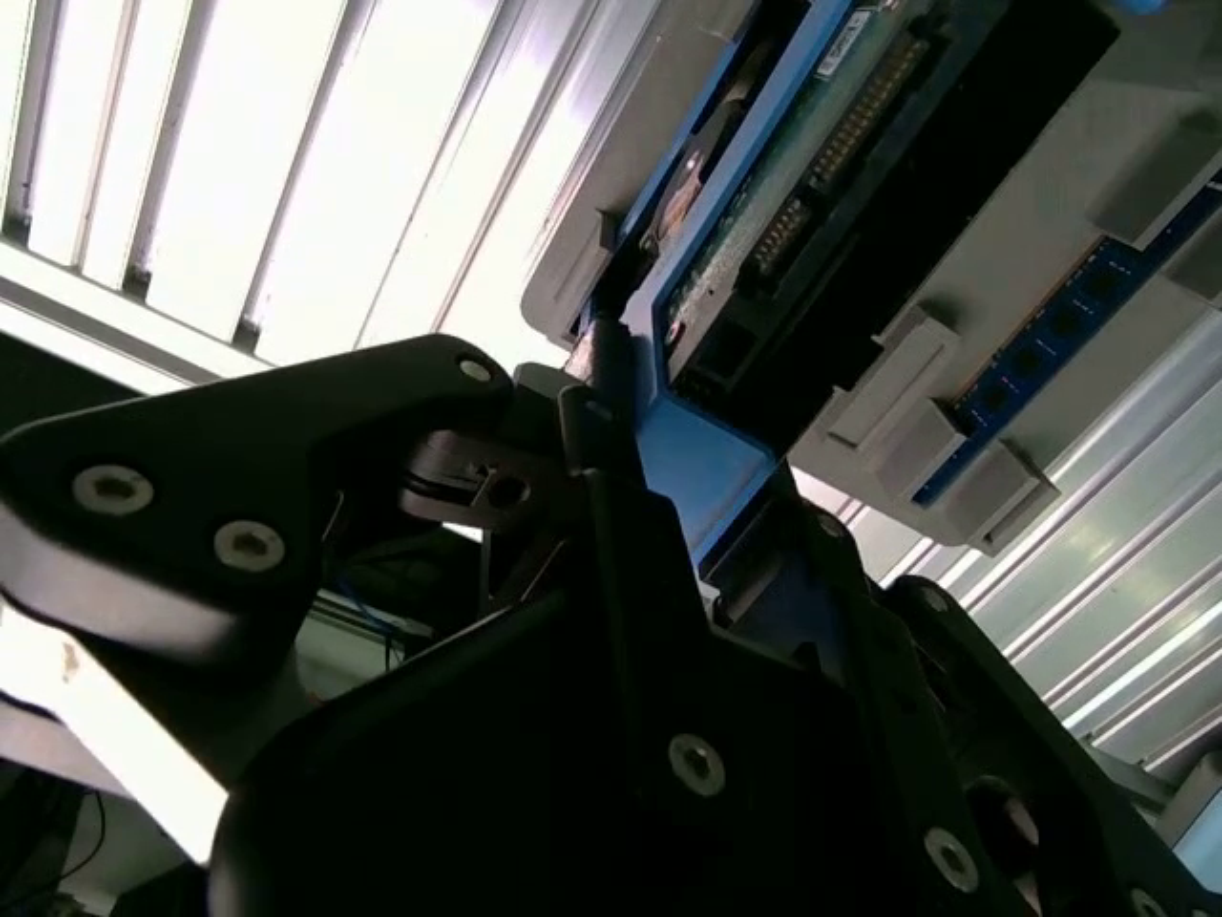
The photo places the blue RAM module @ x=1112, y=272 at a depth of 234 millimetres.
